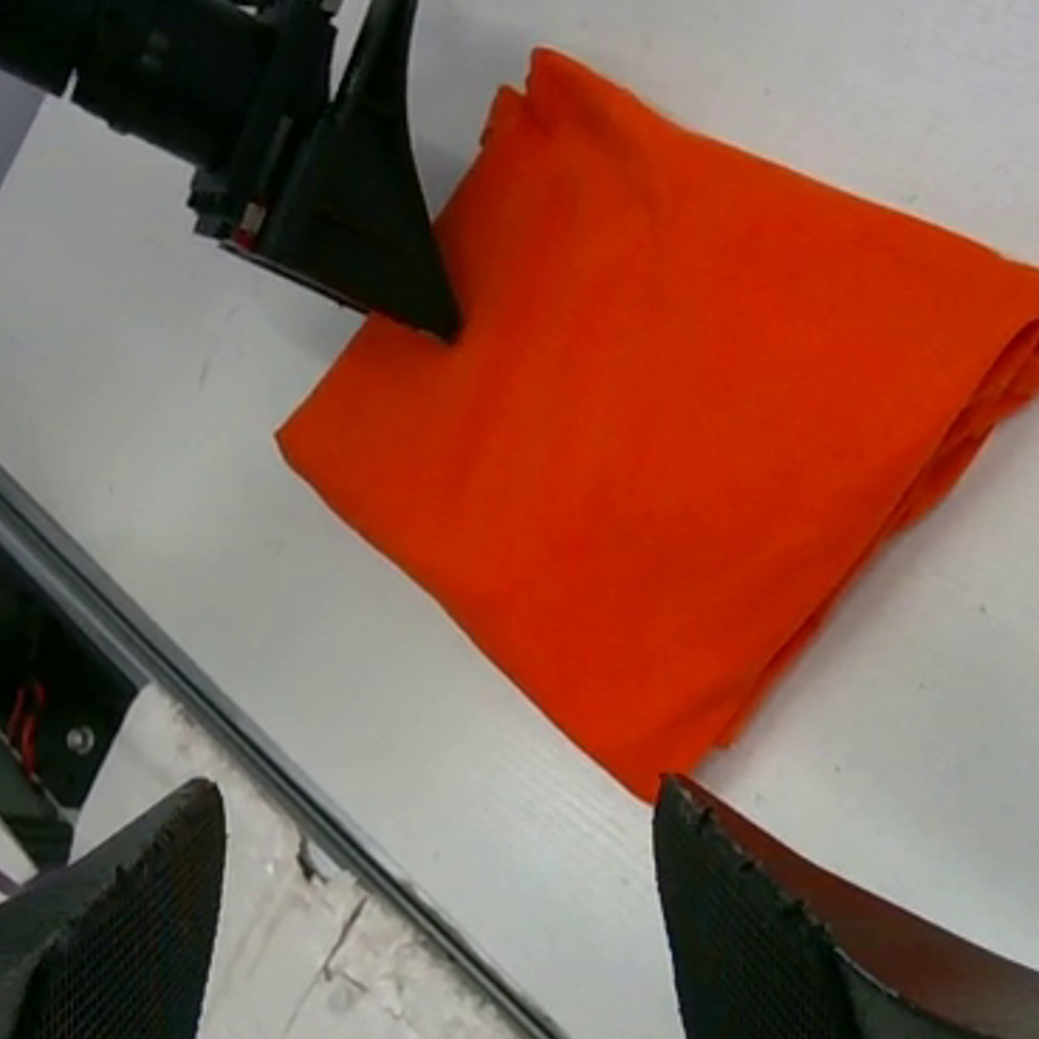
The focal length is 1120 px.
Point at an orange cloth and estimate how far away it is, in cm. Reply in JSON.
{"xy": [721, 368], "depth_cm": 37.3}
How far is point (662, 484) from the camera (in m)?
0.378
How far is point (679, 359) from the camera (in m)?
0.383
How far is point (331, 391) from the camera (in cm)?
46.6
